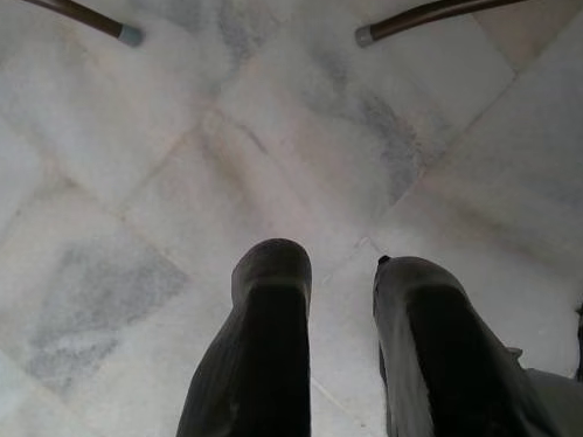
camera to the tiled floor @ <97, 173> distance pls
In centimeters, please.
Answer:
67.9
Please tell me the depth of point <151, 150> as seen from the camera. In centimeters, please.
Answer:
67.3
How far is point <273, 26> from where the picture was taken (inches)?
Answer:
26.2
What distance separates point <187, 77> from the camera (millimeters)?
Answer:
672
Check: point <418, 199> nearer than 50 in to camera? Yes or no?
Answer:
Yes.
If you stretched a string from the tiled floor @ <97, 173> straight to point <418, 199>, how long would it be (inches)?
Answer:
17.5
